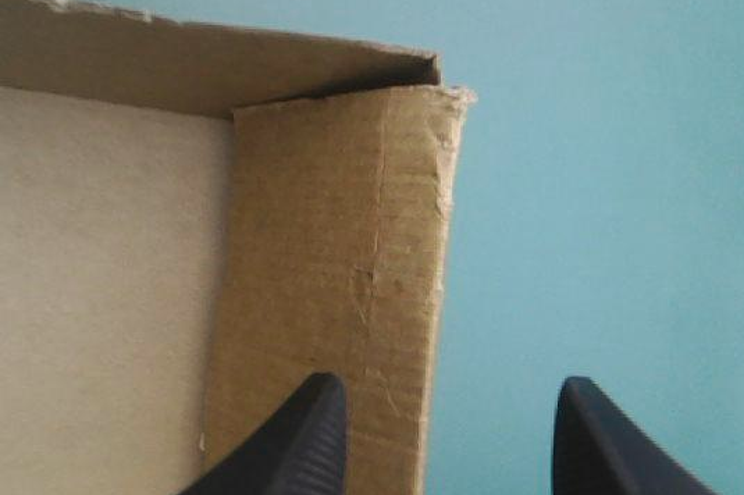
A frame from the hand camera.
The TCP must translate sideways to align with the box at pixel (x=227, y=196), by 8.4 cm left.
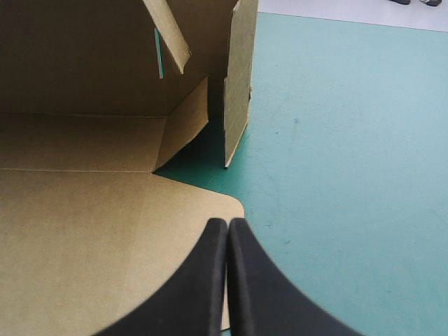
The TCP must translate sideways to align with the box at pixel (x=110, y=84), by 12.5 cm left.
